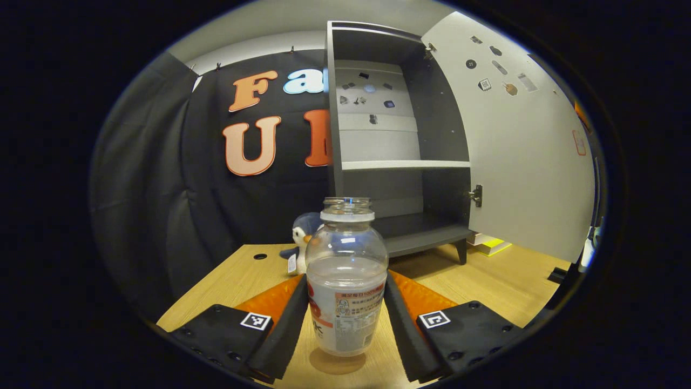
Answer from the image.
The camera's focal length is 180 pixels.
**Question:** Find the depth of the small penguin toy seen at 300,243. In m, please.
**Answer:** 0.400

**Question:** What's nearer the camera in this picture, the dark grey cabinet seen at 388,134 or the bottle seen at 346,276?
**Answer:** bottle

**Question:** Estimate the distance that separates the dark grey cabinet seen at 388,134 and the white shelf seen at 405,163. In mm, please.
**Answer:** 351

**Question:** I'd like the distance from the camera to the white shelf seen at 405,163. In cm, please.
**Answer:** 31.5

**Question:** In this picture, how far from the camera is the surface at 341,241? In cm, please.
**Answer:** 10.9

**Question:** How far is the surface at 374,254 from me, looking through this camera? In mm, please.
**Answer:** 110

